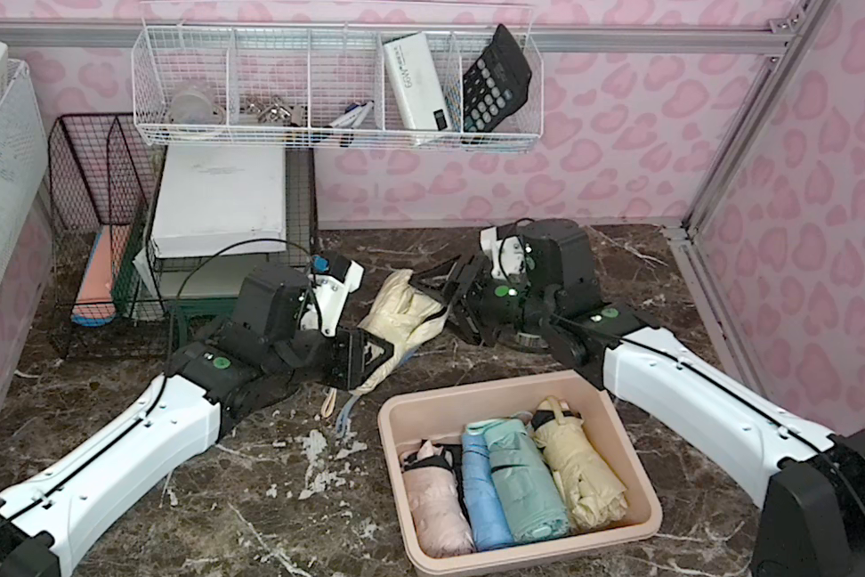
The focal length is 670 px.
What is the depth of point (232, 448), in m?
0.96
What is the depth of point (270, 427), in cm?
97.7
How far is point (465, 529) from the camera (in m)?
0.81
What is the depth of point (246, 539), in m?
0.87
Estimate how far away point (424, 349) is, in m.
1.06
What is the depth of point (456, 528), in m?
0.81
